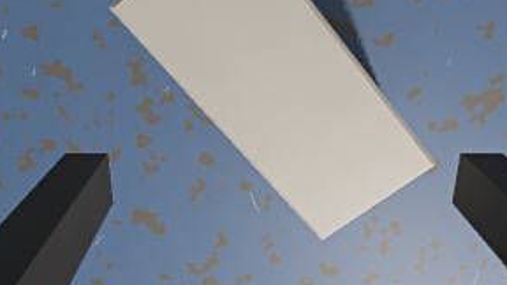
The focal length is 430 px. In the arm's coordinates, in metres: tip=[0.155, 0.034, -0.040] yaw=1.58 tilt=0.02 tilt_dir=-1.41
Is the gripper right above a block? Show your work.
Block: at (271, 73)
Where the gripper would land: (277, 131)
Offset right in the picture ~ -0.002 m
Offset up in the picture ~ 0.019 m
Picture right, in the arm's axes = (cos(yaw), sin(yaw)) = (cos(1.58), sin(1.58)) = (-0.009, 1.000)
Picture up, in the arm's axes = (-sin(yaw), cos(yaw)) = (-1.000, -0.009)
Move = offset right * picture right + offset up * picture up = -0.002 * (-0.009, 1.000) + 0.019 * (-1.000, -0.009) = (-0.019, -0.002) m
New position = tip + move = (0.155, 0.034) + (-0.019, -0.002) = (0.136, 0.032) m
Length of the move = sqrt((-0.019)**2 + (-0.002)**2) = 0.019 m
Lined up (within 0.02 m)? 0.019 < 0.02, so yes
